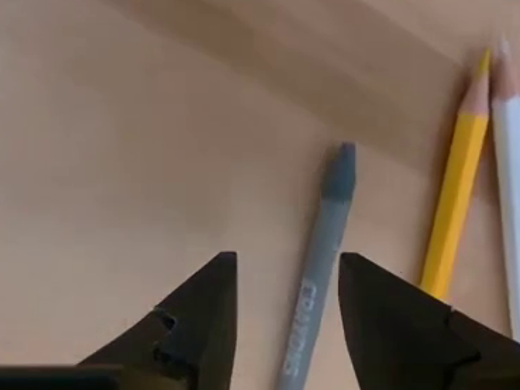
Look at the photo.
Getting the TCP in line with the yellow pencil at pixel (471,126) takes 4.5 cm to the right and 3.1 cm up.
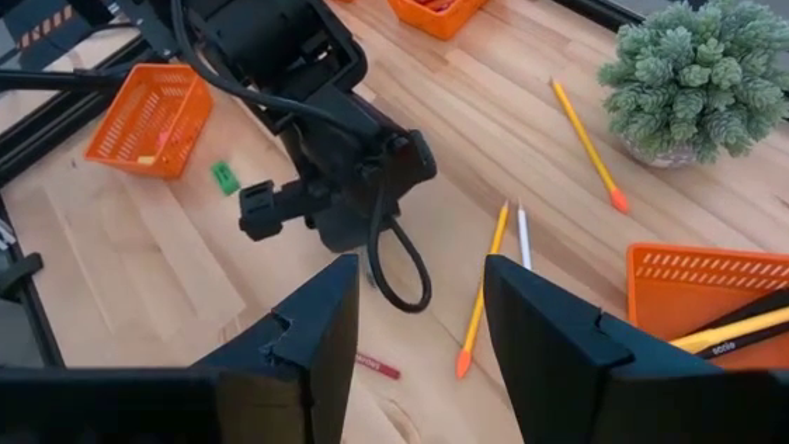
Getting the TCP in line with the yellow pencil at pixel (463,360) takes 6.0 cm to the right and 22.6 cm down.
